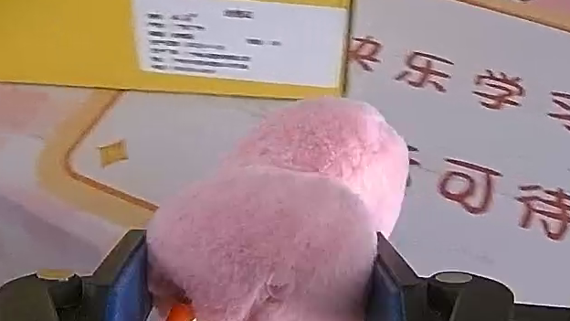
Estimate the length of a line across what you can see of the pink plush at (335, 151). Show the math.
Actual span ≈ 3.6 cm
Opposite edges: (264, 120), (406, 183)
Span in the image = √((406 − 264)² + (183 − 120)²) = 155 px
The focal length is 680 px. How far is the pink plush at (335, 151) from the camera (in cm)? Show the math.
Distance = focal length × actual span ÷ span in the image = 680 × 3.6 ÷ 155 = 15.8 cm
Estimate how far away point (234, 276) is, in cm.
11.5
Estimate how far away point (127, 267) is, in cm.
11.2
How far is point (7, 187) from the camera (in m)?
0.275
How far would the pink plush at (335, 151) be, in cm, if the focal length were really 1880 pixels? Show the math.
Distance = focal length × actual span ÷ span in the image = 1880 × 3.6 ÷ 155 = 43.7 cm
